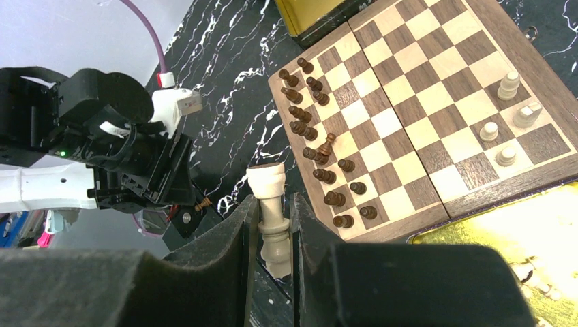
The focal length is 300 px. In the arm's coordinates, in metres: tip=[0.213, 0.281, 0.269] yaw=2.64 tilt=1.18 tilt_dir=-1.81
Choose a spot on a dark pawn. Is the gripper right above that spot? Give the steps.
Dark pawn: pixel (368, 211)
Where the gripper would land: (273, 201)
Error right in the image ≈ -0.013 m, after correcting for the viewing angle (in raw pixels, the point is right of the landing spot)
Error up in the image ≈ 0.010 m, after correcting for the viewing angle (in raw pixels, the point is below the landing spot)
Image right, in the arm's axes = (cos(yaw), sin(yaw)) = (cos(2.64), sin(2.64)) = (-0.877, 0.481)
Image up, in the arm's axes = (-sin(yaw), cos(yaw)) = (-0.481, -0.877)
Move = error right × image right + error up × image up = -0.013 × (-0.877, 0.481) + 0.010 × (-0.481, -0.877) = (0.007, -0.015) m
Goal = tip + move = (0.213, 0.281) + (0.007, -0.015) = (0.220, 0.266) m
Length of the move = √(0.007² + (-0.015)²) = 0.017 m
Lined up (within 0.02 m)? 0.017 < 0.02, so yes
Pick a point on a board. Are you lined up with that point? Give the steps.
Board: pixel (412, 64)
Where the gripper would land: (273, 201)
Error right in the image ≈ 0.049 m
Error up in the image ≈ 0.182 m
Image right, in the arm's axes = (cos(yaw), sin(yaw)) = (cos(2.64), sin(2.64)) = (-0.877, 0.481)
Image up, in the arm's axes = (-sin(yaw), cos(yaw)) = (-0.481, -0.877)
Move = error right × image right + error up × image up = 0.049 × (-0.877, 0.481) + 0.182 × (-0.481, -0.877) = (-0.131, -0.136) m
Goal = tip + move = (0.213, 0.281) + (-0.131, -0.136) = (0.082, 0.145) m
Length of the move = √((-0.131)² + (-0.136)²) = 0.189 m
Lined up (within 0.02 m)? 0.189 ≥ 0.02, so no
